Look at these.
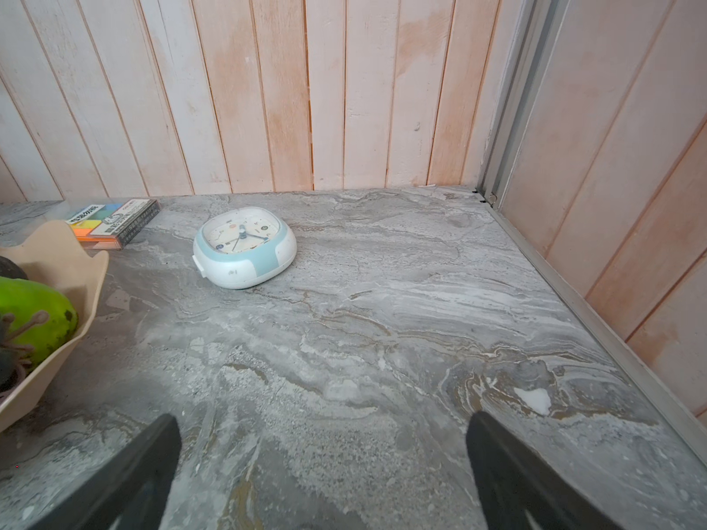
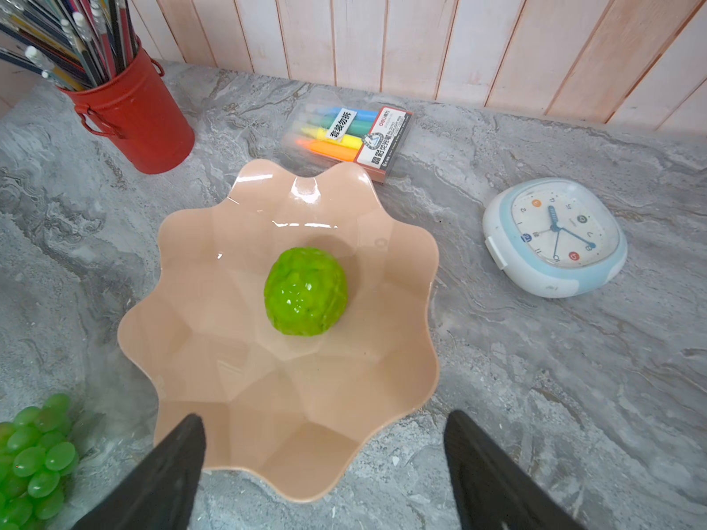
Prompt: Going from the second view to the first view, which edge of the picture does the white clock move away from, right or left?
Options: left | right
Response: right

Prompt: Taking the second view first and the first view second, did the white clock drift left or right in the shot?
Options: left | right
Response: left

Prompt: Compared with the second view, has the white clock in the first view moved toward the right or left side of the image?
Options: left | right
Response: left

